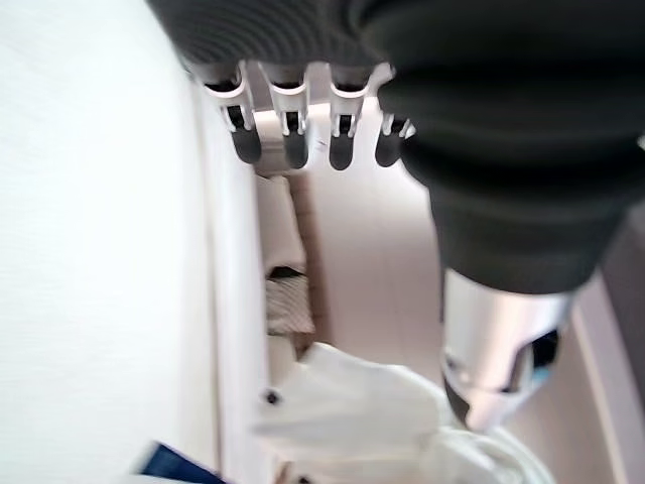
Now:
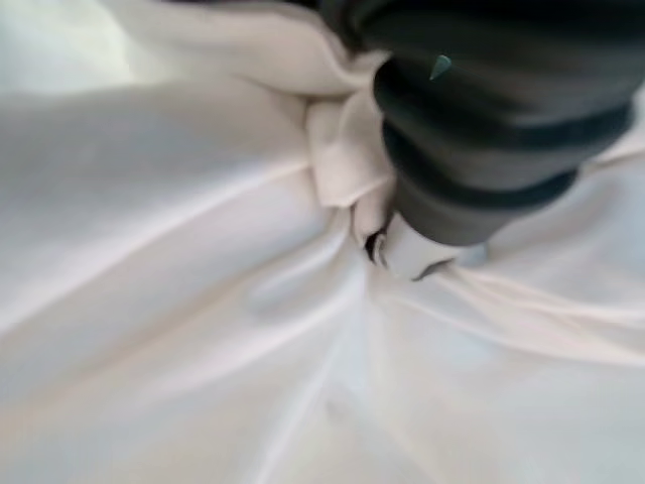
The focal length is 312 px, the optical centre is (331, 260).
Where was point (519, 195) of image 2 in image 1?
on the gripper
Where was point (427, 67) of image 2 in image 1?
on the gripper
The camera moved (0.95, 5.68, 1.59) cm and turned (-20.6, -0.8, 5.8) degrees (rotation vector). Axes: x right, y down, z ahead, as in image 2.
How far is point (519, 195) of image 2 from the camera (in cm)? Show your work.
In image 1: it moves with the camera, so can't triangulate
Depth ≈ 8.2 cm
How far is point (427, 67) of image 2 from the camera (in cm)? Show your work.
In image 1: it moves with the camera, so can't triangulate
Depth ≈ 6.1 cm
